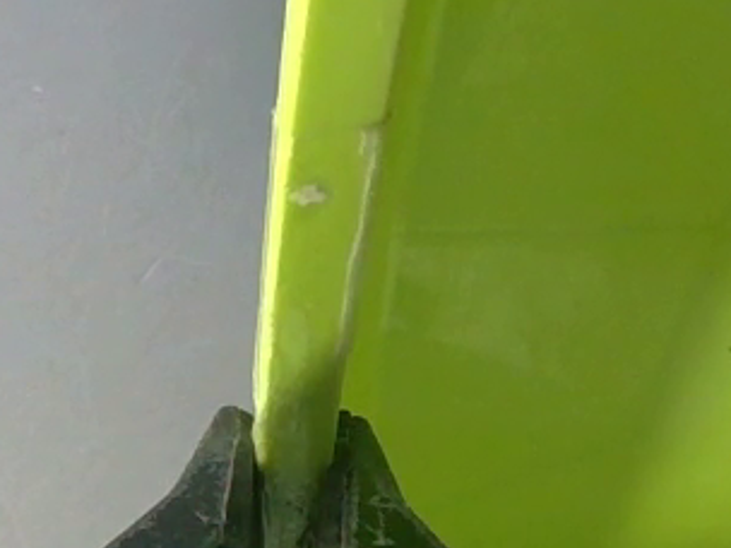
what depth is point (114,87) at
Answer: 620 millimetres.
Do you think point (280,364) or point (515,58) is closer to the camera?
Answer: Point (280,364).
More than 380 millimetres between the camera and point (547,280)?
Answer: No.
what depth is point (364,143) at
Answer: 99 millimetres.
How far is point (364,143) to point (114,87)?
Answer: 550 millimetres.
depth from camera for point (506,157)
Answer: 167 millimetres.
Find the distance between point (75,546) and the camera.
Answer: 476 millimetres.
